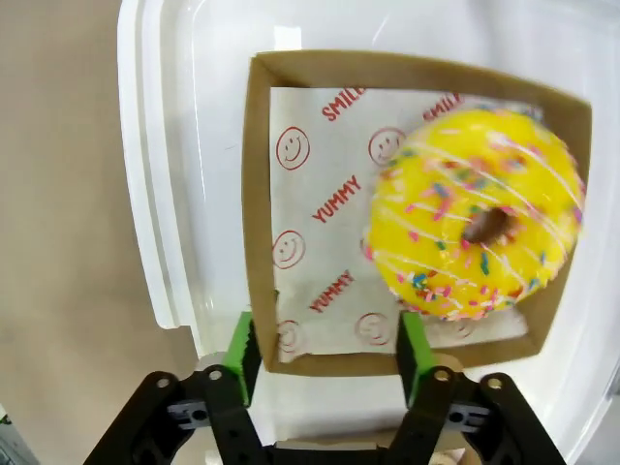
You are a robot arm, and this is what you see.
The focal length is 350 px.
The camera sees the point at x=541, y=168 at a depth of 11.2 cm.
The distance from the camera to the yellow sprinkled donut at pixel x=475, y=229 exceeds that to the point at x=450, y=405 by 4.5 cm.
As the crow flies, the cardboard box at pixel x=263, y=194 to the yellow sprinkled donut at pixel x=475, y=229 is 9.0 cm.
The point at x=299, y=246 sits 16.1 cm from the camera.
